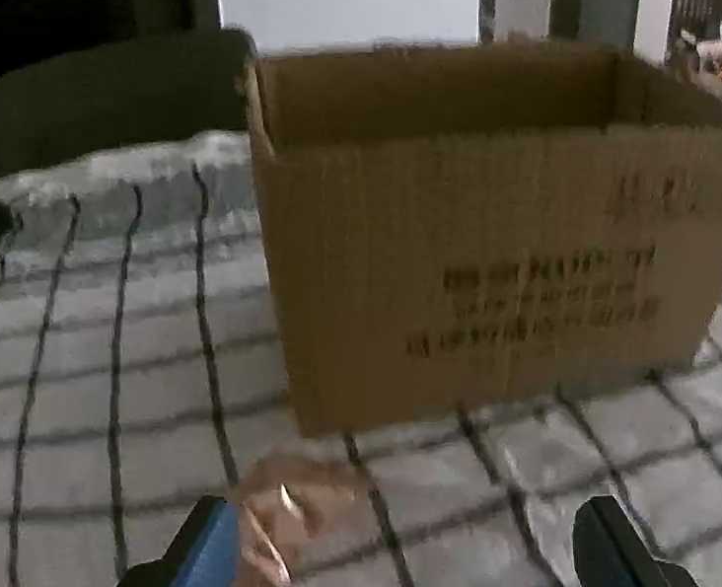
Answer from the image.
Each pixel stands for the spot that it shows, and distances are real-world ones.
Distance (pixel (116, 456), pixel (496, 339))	200 millimeters.
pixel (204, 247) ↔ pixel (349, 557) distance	279 millimeters.
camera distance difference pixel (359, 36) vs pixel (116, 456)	1026 millimeters.
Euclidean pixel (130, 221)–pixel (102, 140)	230 millimeters.
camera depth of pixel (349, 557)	239 millimeters.
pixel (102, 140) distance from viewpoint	656 millimeters.
